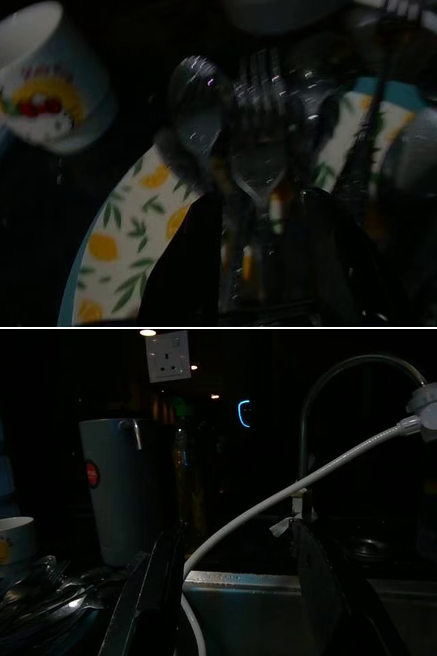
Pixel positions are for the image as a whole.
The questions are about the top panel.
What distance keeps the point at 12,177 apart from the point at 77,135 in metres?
0.072

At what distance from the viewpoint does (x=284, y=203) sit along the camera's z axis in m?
0.144

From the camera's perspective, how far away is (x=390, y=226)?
12.8 centimetres

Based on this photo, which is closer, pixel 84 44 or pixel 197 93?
pixel 197 93

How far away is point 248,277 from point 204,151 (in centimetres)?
7.1

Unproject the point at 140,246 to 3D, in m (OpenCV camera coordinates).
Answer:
(-0.039, 0.041, 0.187)

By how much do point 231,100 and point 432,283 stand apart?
12.1cm

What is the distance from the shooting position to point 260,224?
0.461ft

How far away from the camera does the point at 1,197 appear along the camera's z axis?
28.6 cm

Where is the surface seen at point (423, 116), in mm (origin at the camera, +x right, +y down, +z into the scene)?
(82, -19, 142)

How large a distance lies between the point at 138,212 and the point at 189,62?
0.094 metres

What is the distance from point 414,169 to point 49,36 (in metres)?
0.220

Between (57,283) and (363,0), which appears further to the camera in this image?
(363,0)

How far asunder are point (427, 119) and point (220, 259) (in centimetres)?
10.6

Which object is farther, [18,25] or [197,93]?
[18,25]

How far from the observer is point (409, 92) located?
0.171m

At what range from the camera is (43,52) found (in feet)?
0.766

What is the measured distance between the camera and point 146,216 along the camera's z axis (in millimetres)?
195

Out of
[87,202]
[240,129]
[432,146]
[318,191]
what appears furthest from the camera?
[87,202]

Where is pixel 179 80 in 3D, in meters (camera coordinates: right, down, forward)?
(-0.023, -0.050, 0.217)

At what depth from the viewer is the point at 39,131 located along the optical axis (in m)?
0.262

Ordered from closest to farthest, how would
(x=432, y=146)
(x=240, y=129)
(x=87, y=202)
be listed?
1. (x=432, y=146)
2. (x=240, y=129)
3. (x=87, y=202)

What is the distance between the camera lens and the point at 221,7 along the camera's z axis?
329mm
